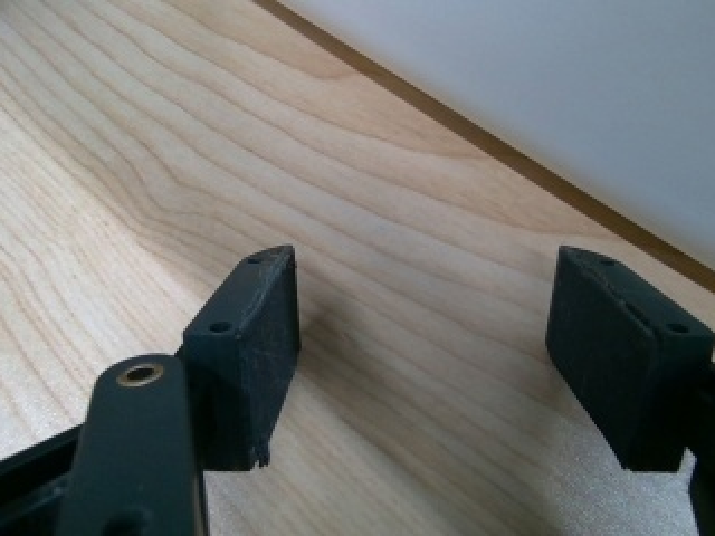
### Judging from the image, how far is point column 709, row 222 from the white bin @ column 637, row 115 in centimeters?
2.7 cm

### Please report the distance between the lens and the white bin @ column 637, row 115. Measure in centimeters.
8.9 cm

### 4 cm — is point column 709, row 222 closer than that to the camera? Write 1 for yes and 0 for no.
0

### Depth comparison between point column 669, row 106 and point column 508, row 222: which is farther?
Point column 508, row 222

